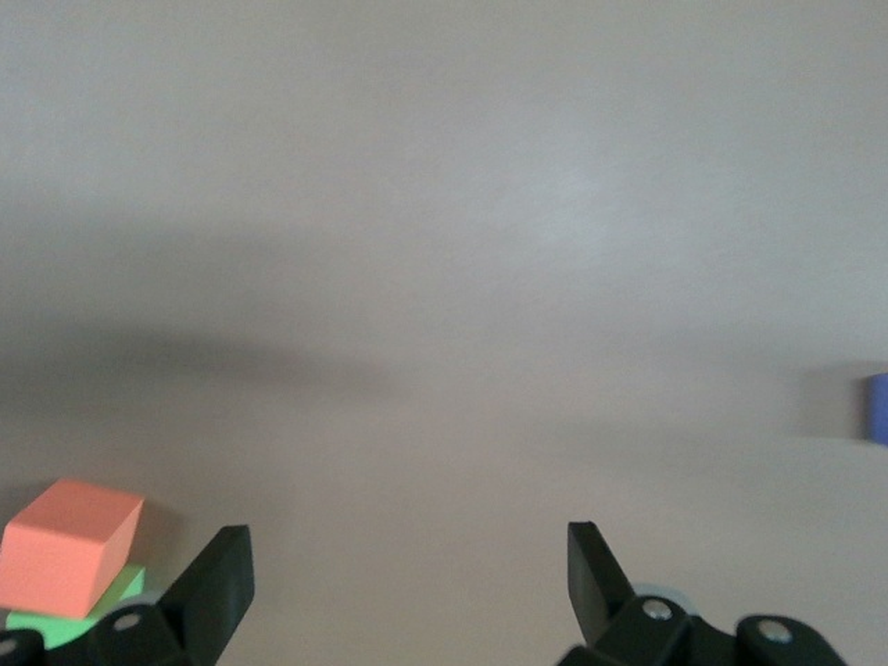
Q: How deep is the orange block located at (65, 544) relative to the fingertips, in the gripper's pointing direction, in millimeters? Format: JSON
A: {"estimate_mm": 182}
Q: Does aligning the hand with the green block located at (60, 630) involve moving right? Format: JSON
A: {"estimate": false}
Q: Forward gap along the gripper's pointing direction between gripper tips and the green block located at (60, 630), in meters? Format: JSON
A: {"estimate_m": 0.186}
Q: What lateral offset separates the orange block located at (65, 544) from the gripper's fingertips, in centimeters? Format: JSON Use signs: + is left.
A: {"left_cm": 24.1}
